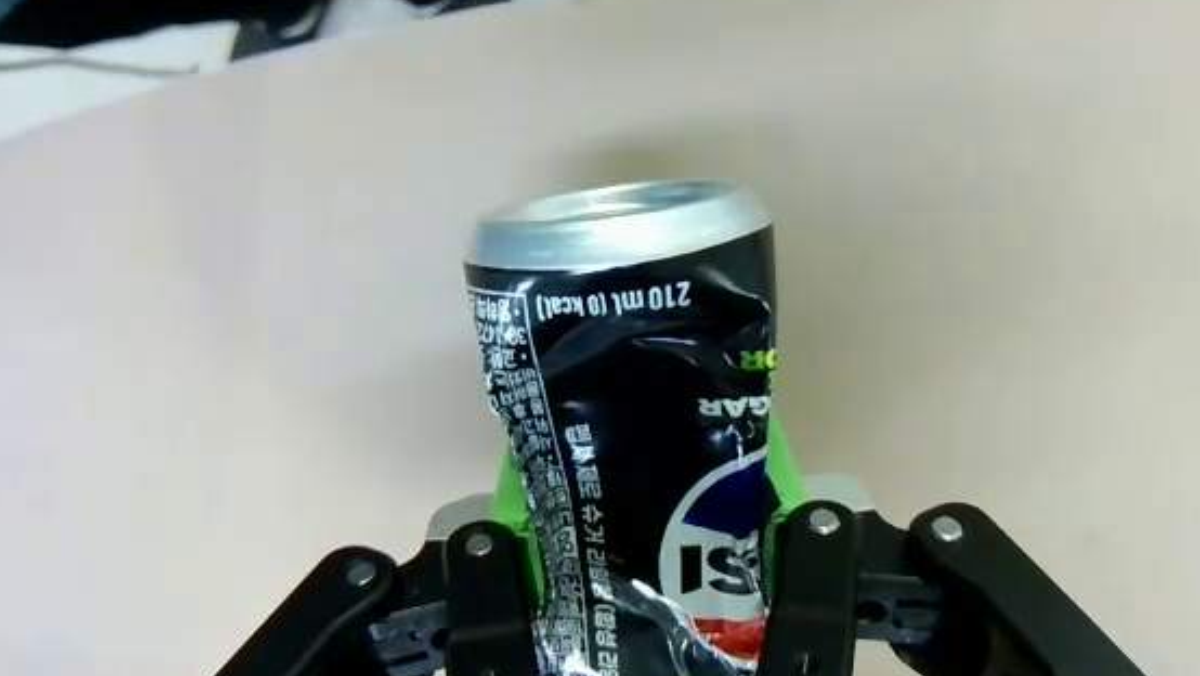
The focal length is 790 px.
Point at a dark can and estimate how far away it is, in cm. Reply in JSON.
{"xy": [622, 300], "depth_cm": 10.6}
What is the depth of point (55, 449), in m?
0.22
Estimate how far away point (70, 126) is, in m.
0.20
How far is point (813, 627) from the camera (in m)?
0.09
